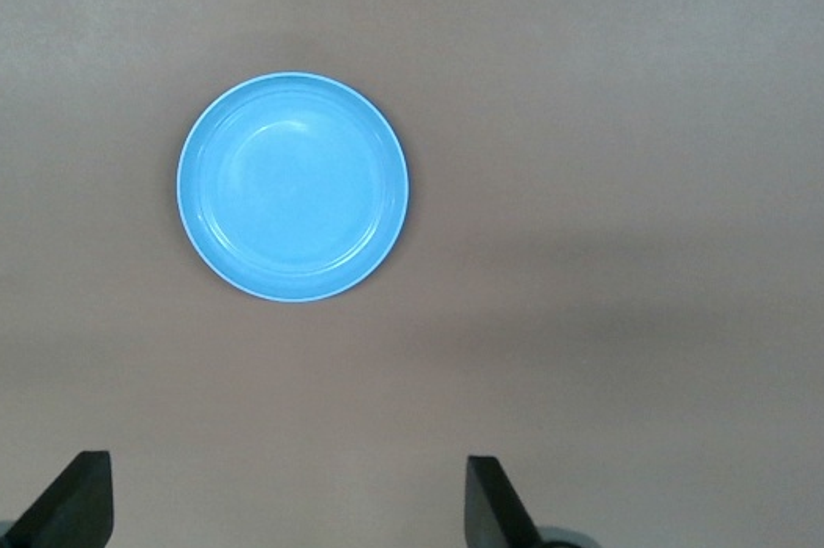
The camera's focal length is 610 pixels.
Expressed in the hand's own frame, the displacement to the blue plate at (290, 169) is 2.4 cm left, 8.4 cm up and 38.4 cm forward.
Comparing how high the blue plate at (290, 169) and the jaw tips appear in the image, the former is higher.
